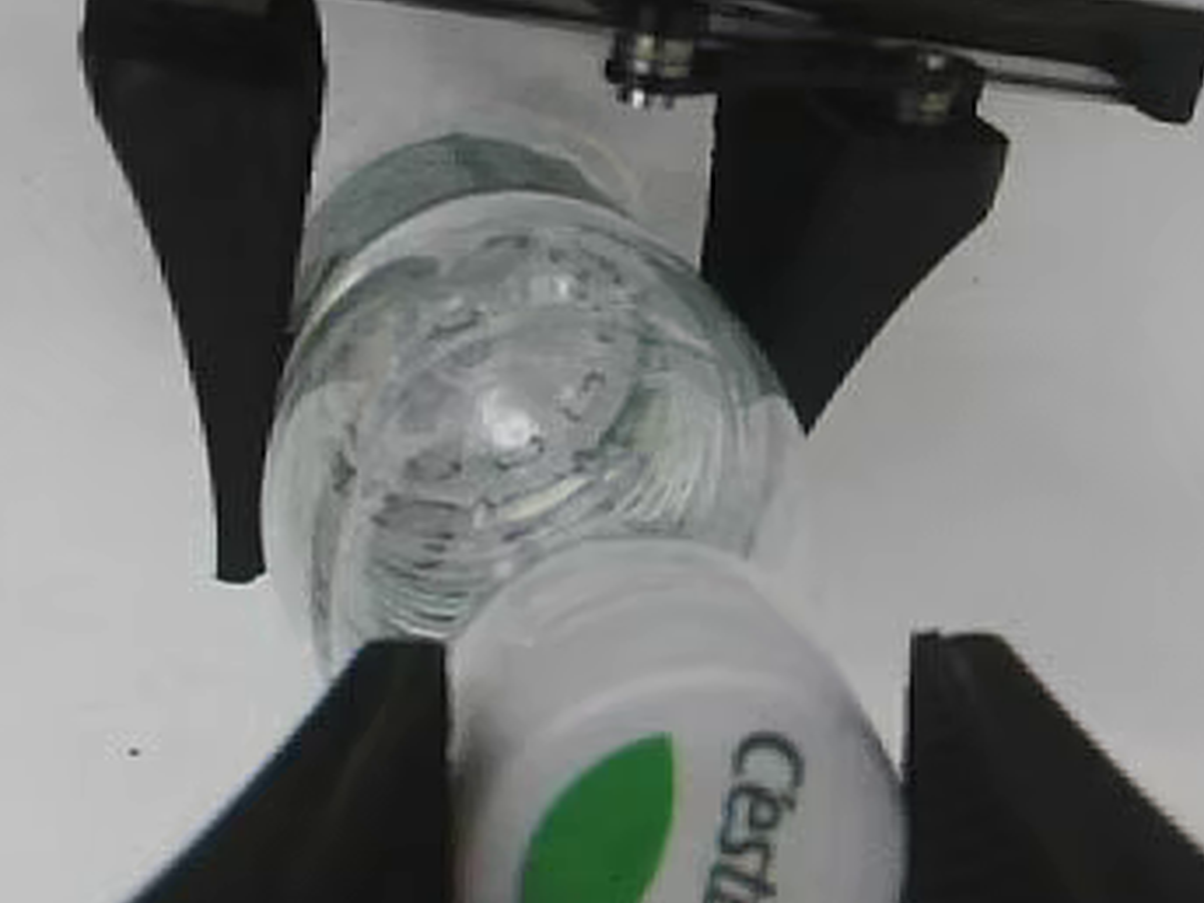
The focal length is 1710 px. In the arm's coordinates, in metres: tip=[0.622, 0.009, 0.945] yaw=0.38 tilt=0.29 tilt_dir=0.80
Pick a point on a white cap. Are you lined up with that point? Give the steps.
White cap: at (677, 848)
Spot straight below the gripper: (685, 775)
Gap right in the image ≈ -0.004 m
Gap up in the image ≈ 0.001 m
Image right, in the arm's axes = (cos(yaw), sin(yaw)) = (cos(0.38), sin(0.38)) = (0.929, 0.371)
Image up, in the arm's axes = (-sin(yaw), cos(yaw)) = (-0.371, 0.929)
Move = gap right · image right + gap up · image up = -0.004 · (0.929, 0.371) + 0.001 · (-0.371, 0.929) = (-0.004, -0.001) m
Goal = tip + move = (0.622, 0.009) + (-0.004, -0.001) = (0.618, 0.008) m
Length of the move = √((-0.004)² + (-0.001)²) = 0.004 m
Lined up (within 0.02 m)? 0.004 < 0.02, so yes
